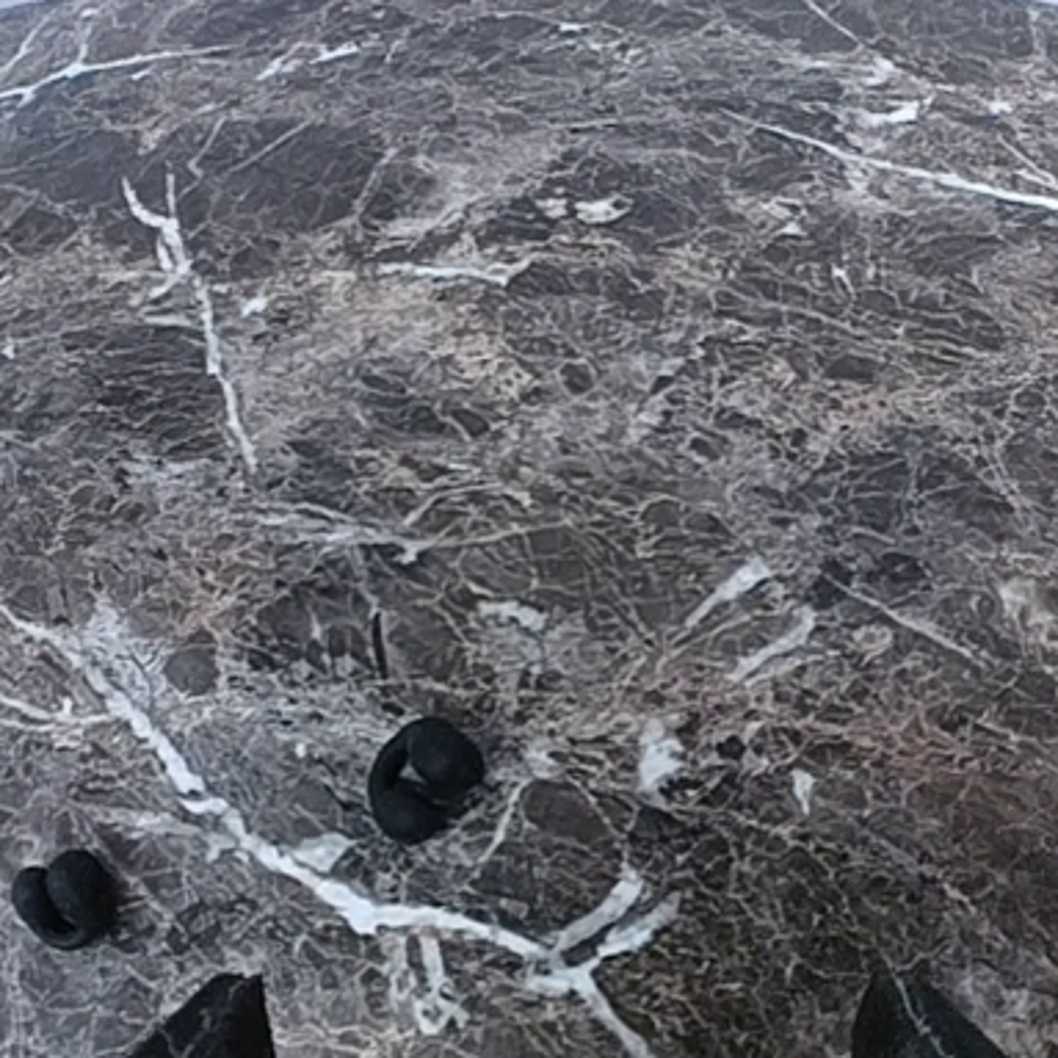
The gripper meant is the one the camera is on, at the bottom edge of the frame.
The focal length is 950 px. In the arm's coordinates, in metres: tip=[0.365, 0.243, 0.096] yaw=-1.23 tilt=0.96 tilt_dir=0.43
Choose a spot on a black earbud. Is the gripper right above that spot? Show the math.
Black earbud: pixel (429, 766)
Where the gripper would land: (622, 1030)
Offset right in the image ≈ -0.037 m
Offset up in the image ≈ 0.052 m
Image right, in the arm's axes = (cos(yaw), sin(yaw)) = (cos(-1.23), sin(-1.23)) = (0.334, -0.942)
Image up, in the arm's axes = (-sin(yaw), cos(yaw)) = (0.942, 0.334)
Move = offset right × image right + offset up × image up = -0.037 × (0.334, -0.942) + 0.052 × (0.942, 0.334) = (0.037, 0.052) m
New position = tip + move = (0.365, 0.243) + (0.037, 0.052) = (0.402, 0.295) m
Distance to move = √(0.037² + 0.052²) = 0.064 m
Lined up (within 0.02 m)? 0.064 ≥ 0.02, so no
